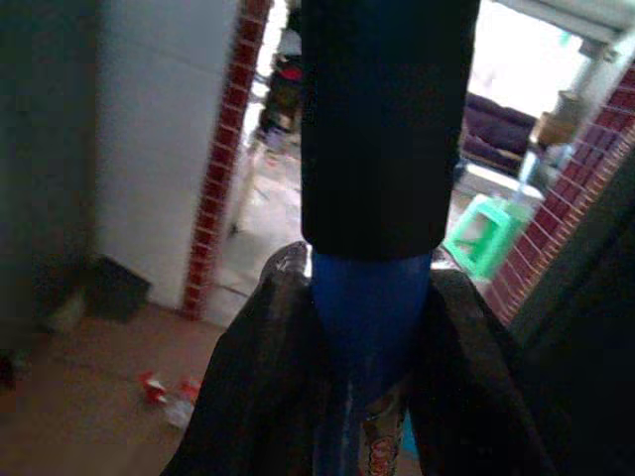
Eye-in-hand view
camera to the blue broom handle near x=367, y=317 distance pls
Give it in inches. 2.6
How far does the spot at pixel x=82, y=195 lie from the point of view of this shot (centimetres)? 102.2
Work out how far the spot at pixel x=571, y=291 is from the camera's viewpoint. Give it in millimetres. 1089
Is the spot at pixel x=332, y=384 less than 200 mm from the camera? yes
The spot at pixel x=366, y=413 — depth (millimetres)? 79
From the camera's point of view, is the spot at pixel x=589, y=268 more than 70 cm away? yes
